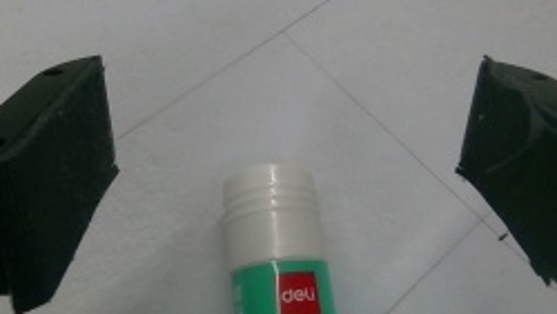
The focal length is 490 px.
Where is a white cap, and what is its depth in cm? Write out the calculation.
Position in the image: (270, 205)
Endpoints: (223, 220), (318, 207)
Size in pixels = √((318 − 223)² + (220 − 207)²) = 96 px
Physical size ≈ 2.4 cm
Depth = focal length × physical size / size in pixels = 490 × 2.4 / 96 = 12.2 cm
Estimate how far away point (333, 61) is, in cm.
17.0
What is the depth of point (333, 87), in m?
0.165
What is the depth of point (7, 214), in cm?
7.2
